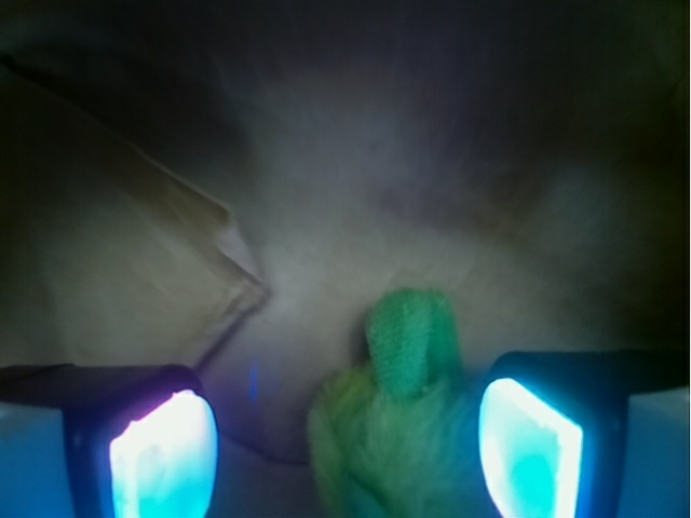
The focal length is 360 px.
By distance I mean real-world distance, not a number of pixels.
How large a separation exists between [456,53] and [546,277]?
0.211ft

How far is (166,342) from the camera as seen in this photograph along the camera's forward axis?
86 millimetres

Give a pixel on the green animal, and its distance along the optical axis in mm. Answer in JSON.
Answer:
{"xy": [394, 433], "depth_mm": 67}

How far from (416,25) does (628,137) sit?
0.151 feet

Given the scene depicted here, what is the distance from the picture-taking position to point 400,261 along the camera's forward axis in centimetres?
9.5

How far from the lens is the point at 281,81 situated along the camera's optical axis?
8.2cm

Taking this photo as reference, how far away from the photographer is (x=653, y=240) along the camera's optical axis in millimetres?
78

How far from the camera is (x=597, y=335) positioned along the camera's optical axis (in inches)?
3.84

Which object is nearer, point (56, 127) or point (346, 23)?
point (346, 23)

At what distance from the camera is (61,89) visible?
8.6cm

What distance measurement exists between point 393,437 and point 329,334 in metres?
0.033

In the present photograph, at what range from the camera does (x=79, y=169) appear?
0.087 meters

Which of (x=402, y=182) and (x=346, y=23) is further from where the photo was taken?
(x=402, y=182)

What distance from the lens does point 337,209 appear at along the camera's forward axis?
3.67 inches

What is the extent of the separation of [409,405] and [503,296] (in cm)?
4.7

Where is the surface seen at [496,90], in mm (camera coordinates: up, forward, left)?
(34, 68, -33)

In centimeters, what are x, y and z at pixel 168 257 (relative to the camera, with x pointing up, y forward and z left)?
(0.2, 8.7, 3.9)
